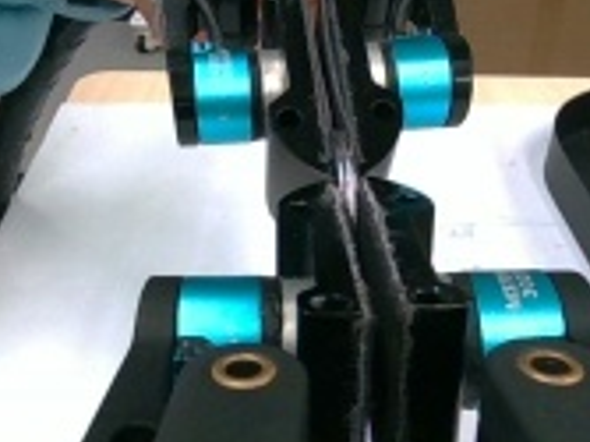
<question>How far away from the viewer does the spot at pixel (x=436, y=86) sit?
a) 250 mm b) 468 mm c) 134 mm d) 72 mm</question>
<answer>c</answer>
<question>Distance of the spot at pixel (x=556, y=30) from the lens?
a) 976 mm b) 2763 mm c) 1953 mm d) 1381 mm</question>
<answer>c</answer>
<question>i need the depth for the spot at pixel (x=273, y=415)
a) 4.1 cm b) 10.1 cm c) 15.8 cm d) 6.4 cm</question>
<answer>d</answer>
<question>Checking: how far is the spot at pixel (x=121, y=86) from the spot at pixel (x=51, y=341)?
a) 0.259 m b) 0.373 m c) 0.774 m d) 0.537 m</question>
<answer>a</answer>
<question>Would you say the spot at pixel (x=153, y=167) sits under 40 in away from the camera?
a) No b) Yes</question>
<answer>b</answer>
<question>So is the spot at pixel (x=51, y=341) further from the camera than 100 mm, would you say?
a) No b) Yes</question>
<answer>b</answer>
